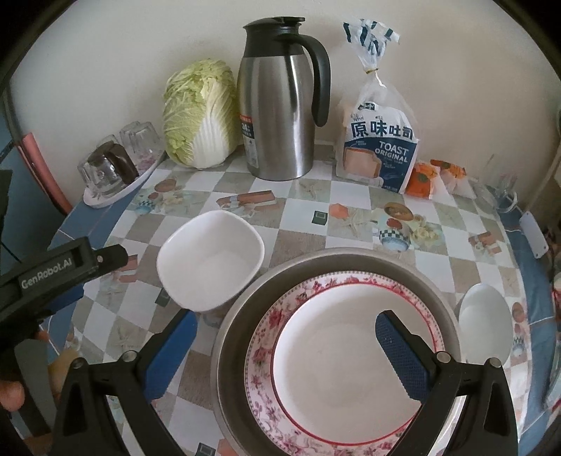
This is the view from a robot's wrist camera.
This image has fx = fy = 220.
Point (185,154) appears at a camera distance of 33.2 cm.
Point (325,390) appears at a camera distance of 16.1 cm.
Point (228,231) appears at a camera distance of 24.4 cm.
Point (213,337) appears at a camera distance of 21.9 cm.
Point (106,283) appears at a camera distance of 25.4 cm.
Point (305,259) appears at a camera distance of 20.3 cm.
